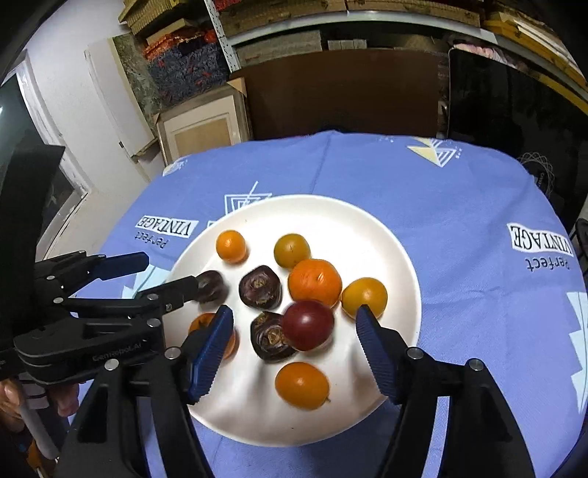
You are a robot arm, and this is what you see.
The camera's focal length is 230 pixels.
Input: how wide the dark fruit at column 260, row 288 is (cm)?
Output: ~4.2 cm
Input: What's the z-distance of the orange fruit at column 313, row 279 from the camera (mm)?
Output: ~178 mm
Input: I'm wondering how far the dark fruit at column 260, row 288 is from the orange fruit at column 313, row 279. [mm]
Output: ~55 mm
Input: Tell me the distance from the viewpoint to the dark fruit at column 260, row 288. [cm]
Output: ~20.5 cm
